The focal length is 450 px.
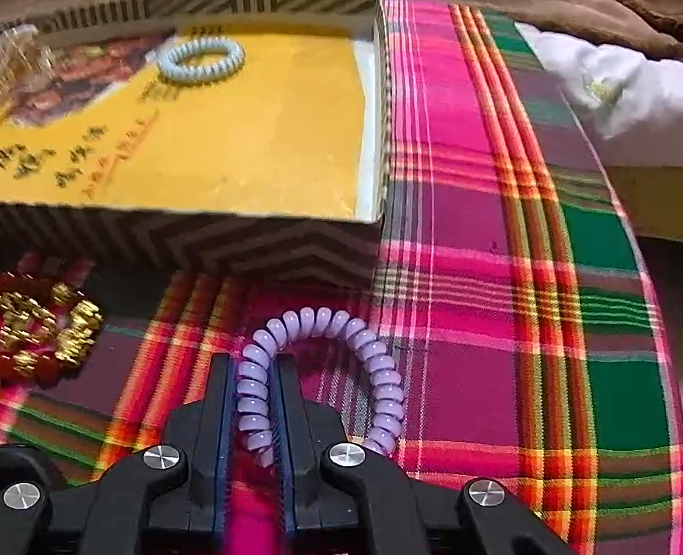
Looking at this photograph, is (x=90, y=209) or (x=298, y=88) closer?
(x=90, y=209)

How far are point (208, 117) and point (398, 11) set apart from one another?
21.7 centimetres

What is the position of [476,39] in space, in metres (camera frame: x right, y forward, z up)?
(0.114, 0.306, 0.180)

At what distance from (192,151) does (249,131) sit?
0.03m

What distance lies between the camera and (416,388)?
0.460 ft

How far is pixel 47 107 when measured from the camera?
0.23m

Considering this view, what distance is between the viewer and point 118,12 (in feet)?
0.92

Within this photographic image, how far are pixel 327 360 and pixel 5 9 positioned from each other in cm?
72.3

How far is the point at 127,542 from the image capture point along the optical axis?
5.4 cm

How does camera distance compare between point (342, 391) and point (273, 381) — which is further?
point (342, 391)

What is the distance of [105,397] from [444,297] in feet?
0.40

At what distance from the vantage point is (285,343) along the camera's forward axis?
134 millimetres

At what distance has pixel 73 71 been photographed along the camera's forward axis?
0.26 m

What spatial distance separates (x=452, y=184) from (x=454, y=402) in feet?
0.34

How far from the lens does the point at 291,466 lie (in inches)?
3.17

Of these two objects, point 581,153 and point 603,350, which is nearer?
point 603,350

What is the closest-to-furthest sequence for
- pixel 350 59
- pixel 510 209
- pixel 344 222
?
pixel 344 222, pixel 510 209, pixel 350 59

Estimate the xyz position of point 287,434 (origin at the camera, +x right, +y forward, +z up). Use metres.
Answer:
(-0.010, 0.090, -0.033)

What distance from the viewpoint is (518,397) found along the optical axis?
13.9 centimetres

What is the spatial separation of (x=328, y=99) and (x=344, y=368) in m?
0.15

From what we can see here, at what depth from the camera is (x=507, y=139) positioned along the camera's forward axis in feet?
0.73

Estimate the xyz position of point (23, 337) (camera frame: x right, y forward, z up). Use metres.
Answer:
(-0.116, 0.137, -0.024)

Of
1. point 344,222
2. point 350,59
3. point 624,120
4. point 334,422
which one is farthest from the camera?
point 624,120
